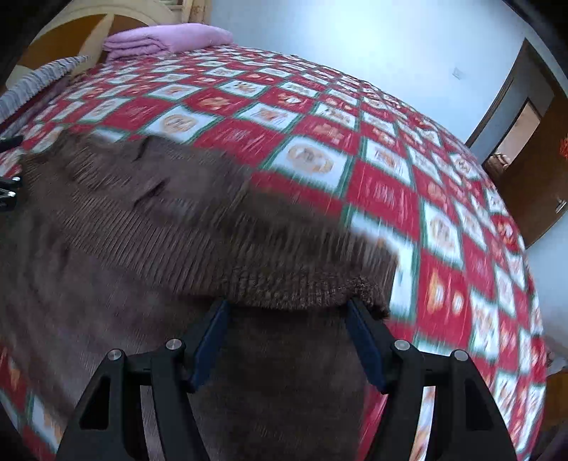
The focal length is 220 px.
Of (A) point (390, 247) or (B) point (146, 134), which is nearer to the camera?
(A) point (390, 247)

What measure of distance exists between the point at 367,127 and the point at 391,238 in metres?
0.266

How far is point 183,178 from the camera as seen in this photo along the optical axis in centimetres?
17.7

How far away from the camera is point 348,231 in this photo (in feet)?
0.525

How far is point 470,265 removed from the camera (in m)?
0.216

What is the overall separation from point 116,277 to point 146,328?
43 mm

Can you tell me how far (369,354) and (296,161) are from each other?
0.202 m

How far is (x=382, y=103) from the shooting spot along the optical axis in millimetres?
546

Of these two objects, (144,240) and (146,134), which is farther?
(146,134)

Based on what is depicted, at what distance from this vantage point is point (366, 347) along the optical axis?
8.0 cm

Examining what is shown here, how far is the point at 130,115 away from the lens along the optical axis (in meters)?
0.226

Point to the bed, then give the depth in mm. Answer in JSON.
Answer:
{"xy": [383, 199], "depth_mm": 222}

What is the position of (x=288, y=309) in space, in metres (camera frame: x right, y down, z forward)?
(0.002, 0.040, 0.127)

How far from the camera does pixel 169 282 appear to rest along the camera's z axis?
0.124m

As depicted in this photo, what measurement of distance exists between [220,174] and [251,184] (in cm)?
3.0

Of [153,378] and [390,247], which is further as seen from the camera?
[390,247]

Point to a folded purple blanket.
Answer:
[167, 39]

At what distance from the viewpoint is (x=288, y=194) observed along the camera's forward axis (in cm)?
19.5

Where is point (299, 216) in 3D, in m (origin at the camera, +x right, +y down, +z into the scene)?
(0.010, -0.020, 0.164)
